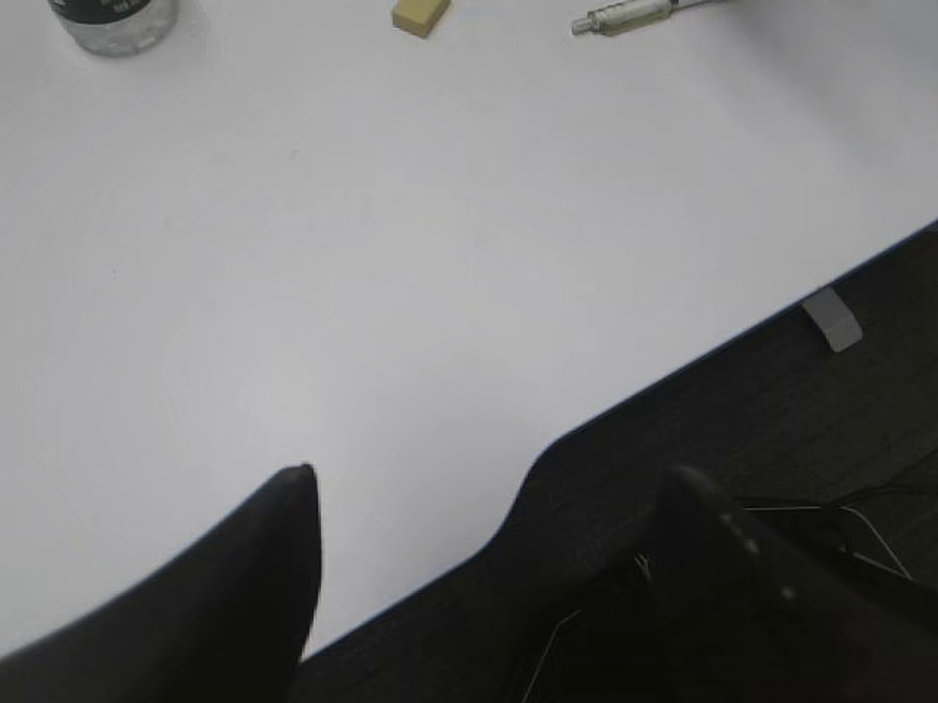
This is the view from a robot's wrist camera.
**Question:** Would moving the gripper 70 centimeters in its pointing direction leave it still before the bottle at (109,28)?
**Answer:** no

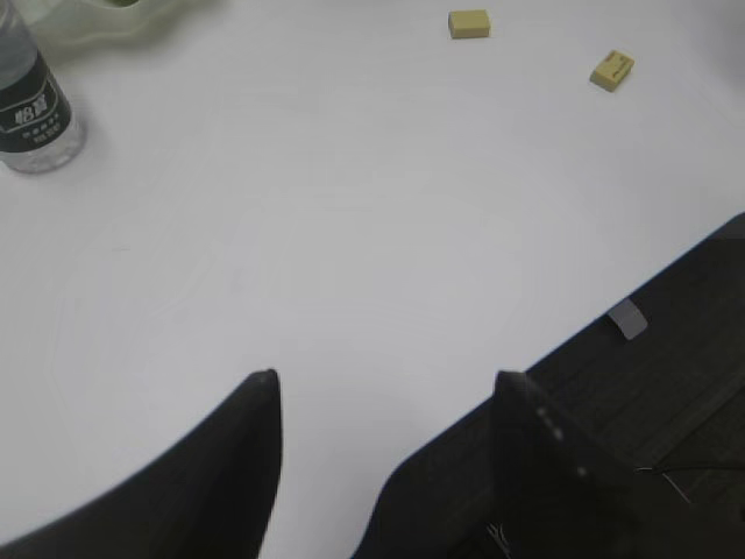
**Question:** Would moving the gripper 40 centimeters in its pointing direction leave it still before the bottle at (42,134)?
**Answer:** no

